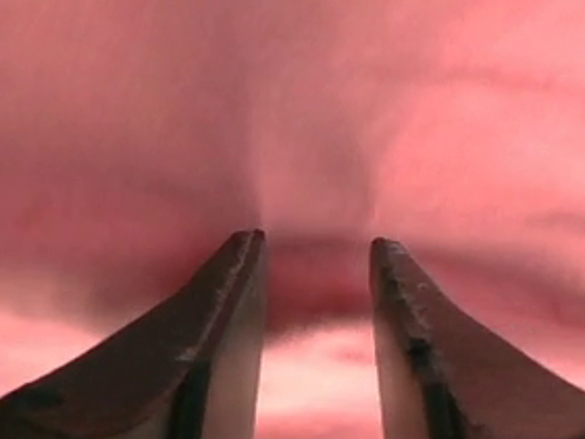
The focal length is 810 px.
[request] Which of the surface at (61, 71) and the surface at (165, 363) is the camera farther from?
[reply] The surface at (61, 71)
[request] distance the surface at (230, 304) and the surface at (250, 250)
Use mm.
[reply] 28 millimetres
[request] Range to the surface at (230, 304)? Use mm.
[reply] 110 millimetres
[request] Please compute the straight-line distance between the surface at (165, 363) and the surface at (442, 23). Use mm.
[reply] 77 millimetres
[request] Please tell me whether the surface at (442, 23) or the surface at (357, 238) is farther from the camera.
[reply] The surface at (357, 238)
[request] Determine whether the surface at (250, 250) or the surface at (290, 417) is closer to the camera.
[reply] The surface at (250, 250)
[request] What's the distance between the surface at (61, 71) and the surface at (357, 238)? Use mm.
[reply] 67 millimetres
